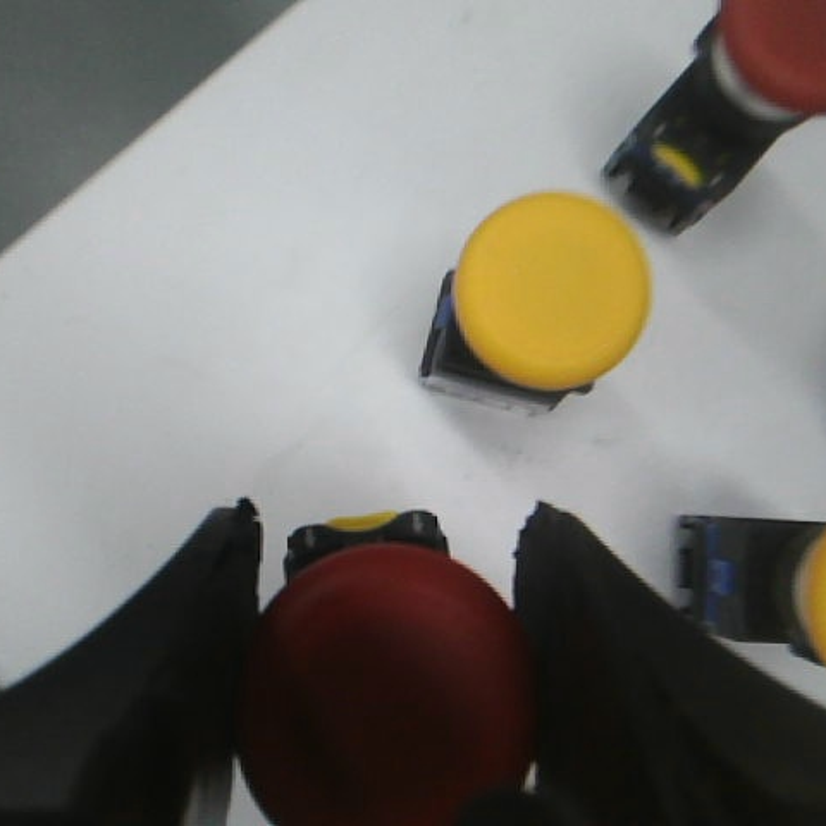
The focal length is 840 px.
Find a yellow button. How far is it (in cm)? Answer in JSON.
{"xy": [553, 274], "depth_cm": 16.1}
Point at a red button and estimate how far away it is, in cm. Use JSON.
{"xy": [384, 709], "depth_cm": 9.9}
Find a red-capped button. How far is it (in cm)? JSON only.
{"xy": [813, 55], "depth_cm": 16.8}
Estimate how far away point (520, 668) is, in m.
0.10
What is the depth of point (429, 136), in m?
0.24
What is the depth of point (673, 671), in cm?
7.9
